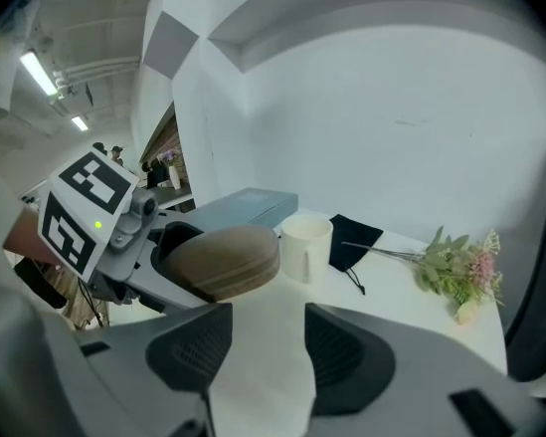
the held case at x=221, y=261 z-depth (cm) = 13
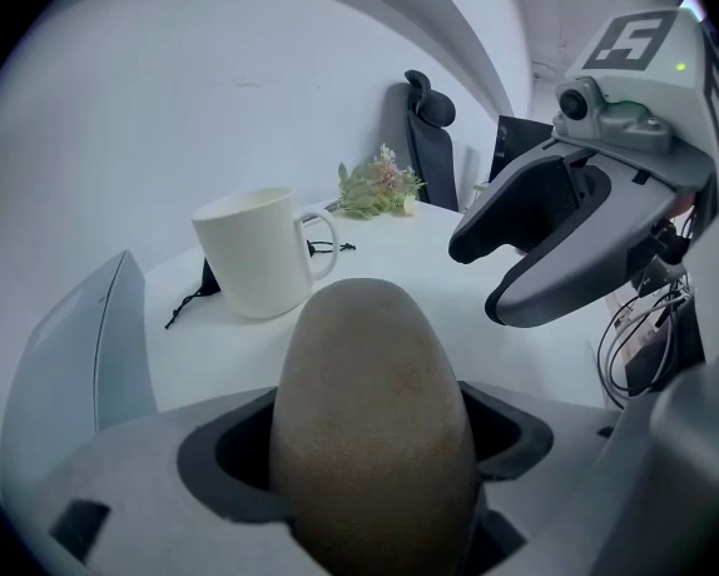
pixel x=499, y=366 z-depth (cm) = 12
